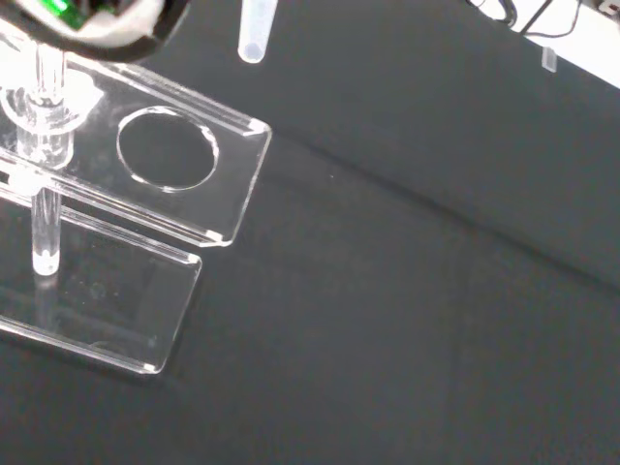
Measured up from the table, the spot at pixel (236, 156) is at 19 cm.
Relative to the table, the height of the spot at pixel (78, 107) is 19 cm.
